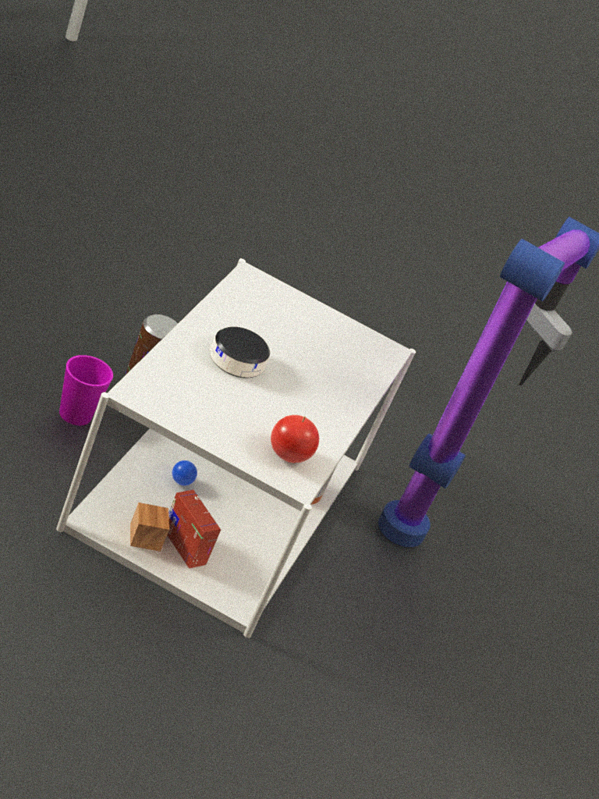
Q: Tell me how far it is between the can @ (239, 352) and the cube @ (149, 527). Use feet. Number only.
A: 0.9
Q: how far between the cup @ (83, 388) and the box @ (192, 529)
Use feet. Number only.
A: 1.0
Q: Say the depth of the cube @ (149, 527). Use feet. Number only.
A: 6.9
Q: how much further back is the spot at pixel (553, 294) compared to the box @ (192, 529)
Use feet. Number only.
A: 1.1
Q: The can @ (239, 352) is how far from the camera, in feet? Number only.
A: 6.8
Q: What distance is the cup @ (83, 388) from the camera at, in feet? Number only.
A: 7.4
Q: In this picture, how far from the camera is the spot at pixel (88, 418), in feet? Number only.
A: 7.6
